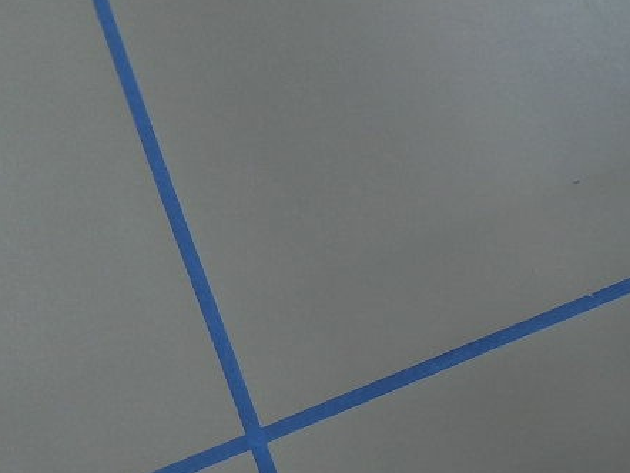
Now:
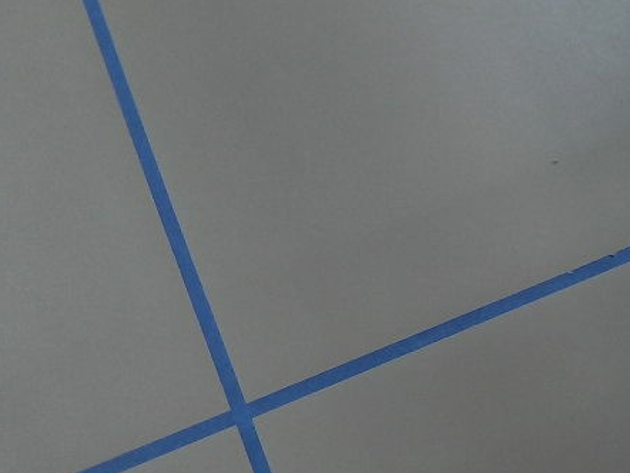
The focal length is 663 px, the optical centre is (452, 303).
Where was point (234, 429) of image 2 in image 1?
[248, 453]
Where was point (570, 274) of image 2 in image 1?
[591, 297]
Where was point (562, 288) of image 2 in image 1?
[582, 311]
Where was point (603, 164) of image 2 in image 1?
[625, 184]
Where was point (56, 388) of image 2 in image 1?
[67, 409]
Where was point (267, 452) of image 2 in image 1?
out of view
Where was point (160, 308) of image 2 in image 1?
[174, 328]
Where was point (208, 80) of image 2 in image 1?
[224, 95]
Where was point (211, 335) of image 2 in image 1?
[226, 357]
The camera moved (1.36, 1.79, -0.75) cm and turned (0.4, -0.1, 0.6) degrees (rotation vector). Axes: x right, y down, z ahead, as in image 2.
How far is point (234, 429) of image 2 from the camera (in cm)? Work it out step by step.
In image 1: (248, 453)
Lens distortion: small
With the camera's turn undone = (248, 453) rotated by (-0.4, 0.1, -0.6) degrees = (251, 460)
Disparity in y = 460 − 429 = 31 px
Pixels from centre = 460 − 303 = 157 px
Depth = (focal length × move down − pixels from centre × move ahead) / disparity = (663 × 1.79 − 157 × (-0.75)) / 31 = (1186.77 − (-117.75)) / 31 = 1304.52 / 31 = 42.1 cm
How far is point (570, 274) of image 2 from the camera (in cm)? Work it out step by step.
In image 1: (591, 297)
Lens distortion: small
With the camera's turn undone = (591, 297) rotated by (-0.4, 0.1, -0.6) degrees = (592, 300)
Disparity in y = 300 − 274 = 26 px
Pixels from centre = 300 − 303 = -3 px
Depth = (focal length × move down − pixels from centre × move ahead) / disparity = (663 × 1.79 − (-3) × (-0.75)) / 26 = (1186.77 − 2.25) / 26 = 1184.52 / 26 = 45.6 cm
